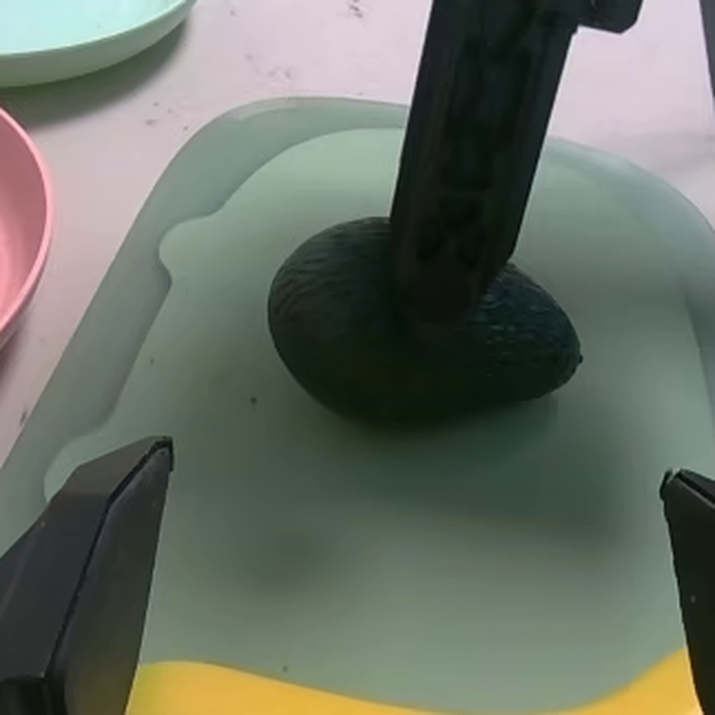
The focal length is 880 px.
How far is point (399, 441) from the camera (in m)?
0.261
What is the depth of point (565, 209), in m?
0.344
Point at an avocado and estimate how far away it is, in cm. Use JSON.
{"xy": [342, 337], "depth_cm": 23.1}
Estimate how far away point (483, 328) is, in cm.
23.9
